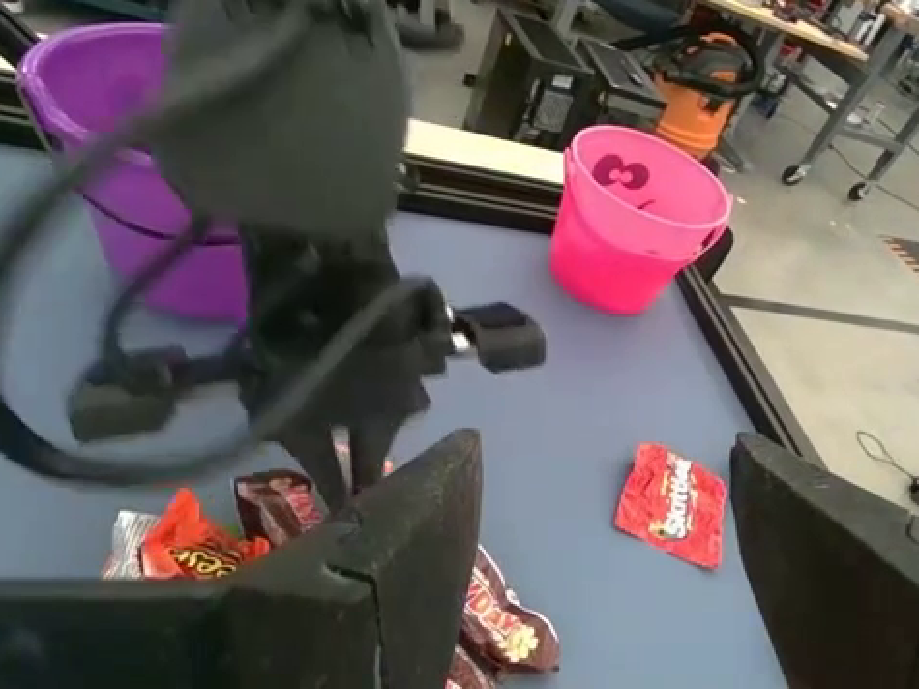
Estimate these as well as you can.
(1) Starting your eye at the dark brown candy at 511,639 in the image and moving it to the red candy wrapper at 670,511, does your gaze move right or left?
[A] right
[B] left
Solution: A
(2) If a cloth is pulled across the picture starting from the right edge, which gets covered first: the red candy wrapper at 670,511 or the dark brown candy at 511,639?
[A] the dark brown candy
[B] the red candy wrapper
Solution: B
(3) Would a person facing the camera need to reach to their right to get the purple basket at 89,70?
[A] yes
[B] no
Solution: A
